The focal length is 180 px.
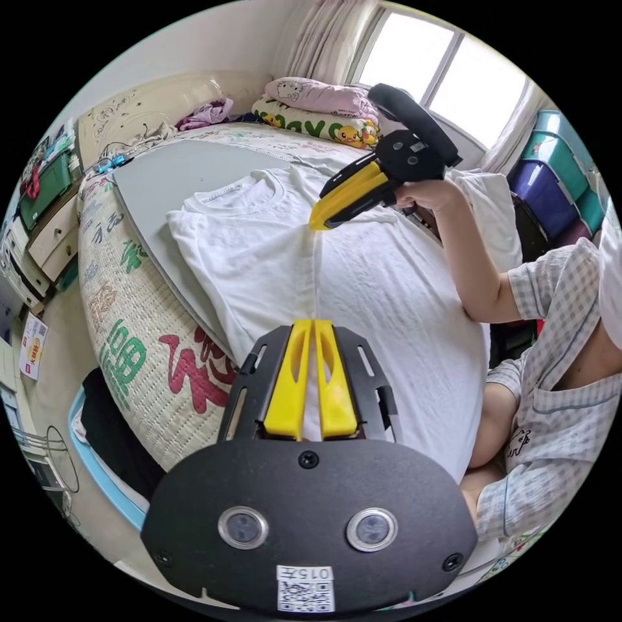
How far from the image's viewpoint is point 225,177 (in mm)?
340

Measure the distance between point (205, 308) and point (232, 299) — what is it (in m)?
0.033

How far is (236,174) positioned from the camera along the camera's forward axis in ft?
1.161

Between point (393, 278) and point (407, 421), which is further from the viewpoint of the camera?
point (393, 278)

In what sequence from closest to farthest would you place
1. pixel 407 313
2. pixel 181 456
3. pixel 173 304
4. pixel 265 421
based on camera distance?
pixel 265 421 → pixel 181 456 → pixel 173 304 → pixel 407 313

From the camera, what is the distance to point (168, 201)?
0.267 m

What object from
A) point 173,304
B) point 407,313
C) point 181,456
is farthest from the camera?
point 407,313

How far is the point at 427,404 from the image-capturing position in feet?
0.571

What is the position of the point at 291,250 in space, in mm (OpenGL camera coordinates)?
(-33, 95, -254)

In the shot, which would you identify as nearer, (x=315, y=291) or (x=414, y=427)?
(x=414, y=427)

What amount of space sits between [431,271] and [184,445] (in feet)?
1.502

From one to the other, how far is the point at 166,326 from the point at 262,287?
0.421 feet

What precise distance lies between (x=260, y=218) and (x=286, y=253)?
0.319 ft

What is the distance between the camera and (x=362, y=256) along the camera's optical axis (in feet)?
0.911

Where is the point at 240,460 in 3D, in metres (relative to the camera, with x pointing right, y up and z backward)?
(-0.023, -0.044, -0.043)

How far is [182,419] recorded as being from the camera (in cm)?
13.8

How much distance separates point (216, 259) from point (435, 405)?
33.9 centimetres

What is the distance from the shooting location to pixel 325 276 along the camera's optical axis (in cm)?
24.4

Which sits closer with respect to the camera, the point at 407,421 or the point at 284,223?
the point at 407,421

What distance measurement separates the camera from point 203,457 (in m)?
0.042

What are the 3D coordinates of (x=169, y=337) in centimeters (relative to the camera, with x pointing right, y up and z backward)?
(-16.8, -2.5, -17.1)

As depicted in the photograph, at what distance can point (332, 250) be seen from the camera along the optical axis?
271 mm

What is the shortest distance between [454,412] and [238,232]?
40.4 cm
